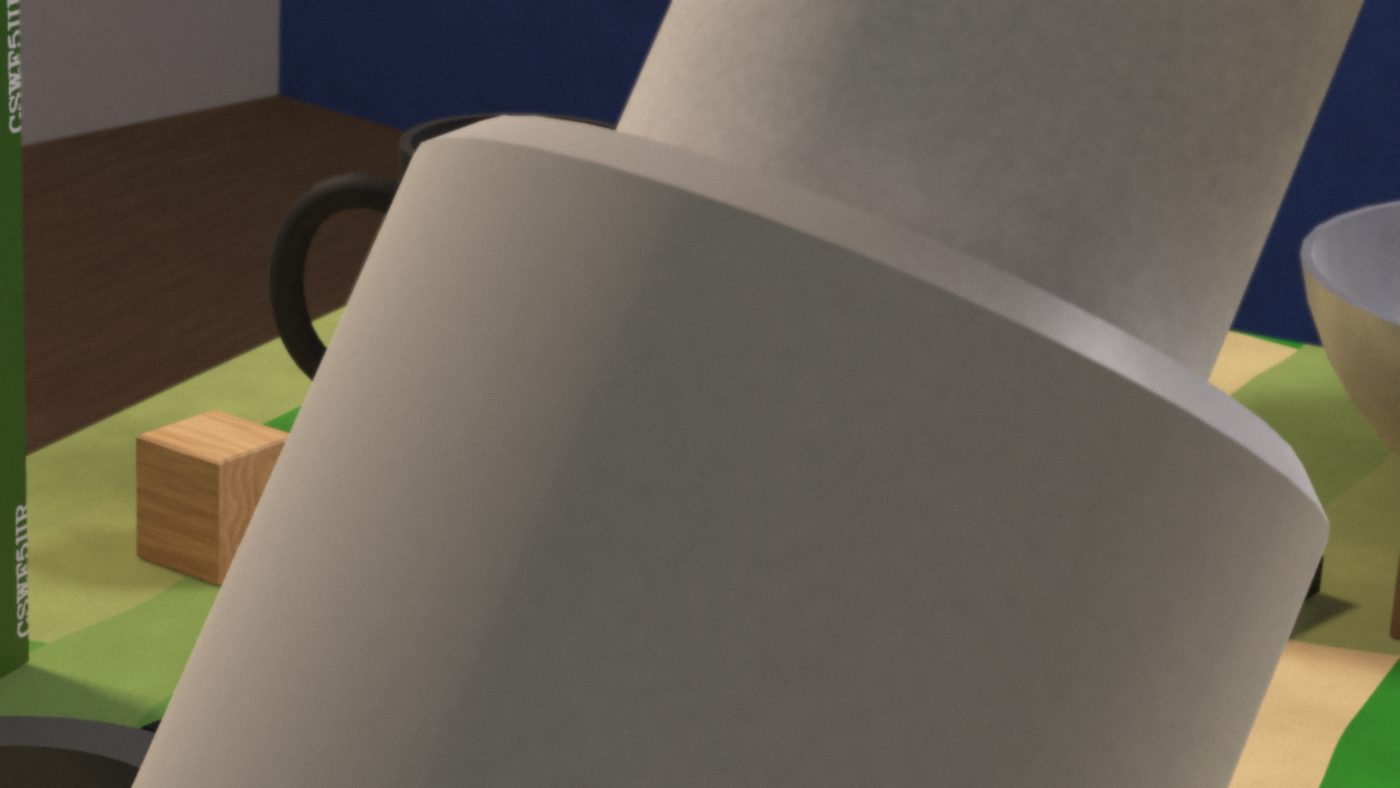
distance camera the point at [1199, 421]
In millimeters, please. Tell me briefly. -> It's roughly 207 mm from the lens.
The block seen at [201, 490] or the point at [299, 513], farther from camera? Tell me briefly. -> That would be the block seen at [201, 490].
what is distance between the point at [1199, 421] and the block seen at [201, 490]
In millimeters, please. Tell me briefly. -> Around 702 mm.
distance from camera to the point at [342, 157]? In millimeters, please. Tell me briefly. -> It's about 4700 mm away.
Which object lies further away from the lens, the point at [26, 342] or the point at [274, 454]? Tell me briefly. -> That's the point at [26, 342].
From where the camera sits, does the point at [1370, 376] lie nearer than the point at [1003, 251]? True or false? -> False.
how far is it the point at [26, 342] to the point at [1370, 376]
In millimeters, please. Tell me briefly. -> Estimated: 3075 mm.
